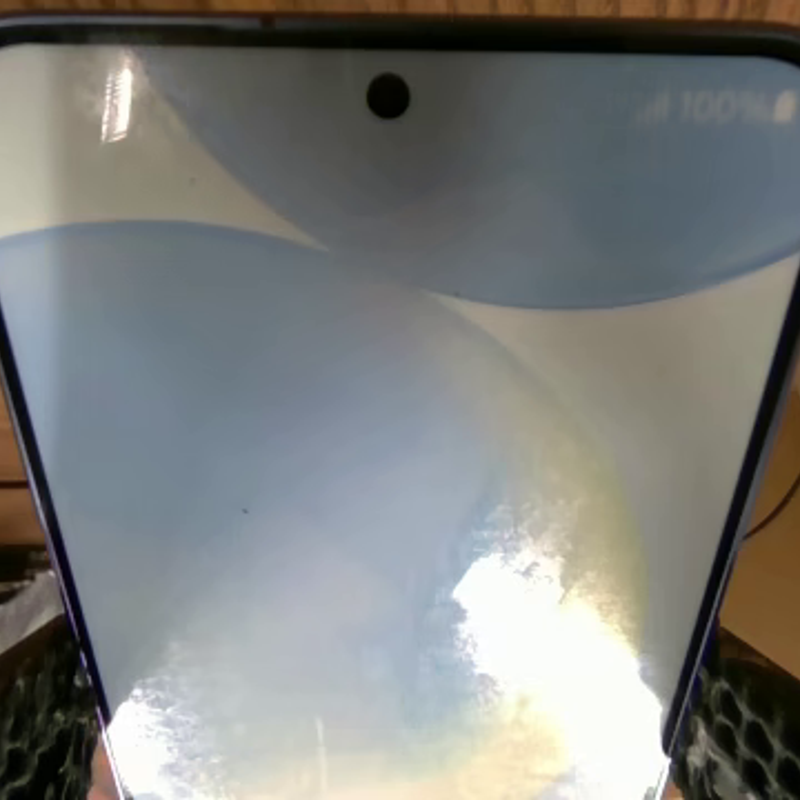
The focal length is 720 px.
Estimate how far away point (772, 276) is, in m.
0.065
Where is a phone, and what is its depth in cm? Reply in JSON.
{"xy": [396, 258], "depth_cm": 6.5}
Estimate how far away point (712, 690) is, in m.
0.084
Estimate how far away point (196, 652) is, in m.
0.088
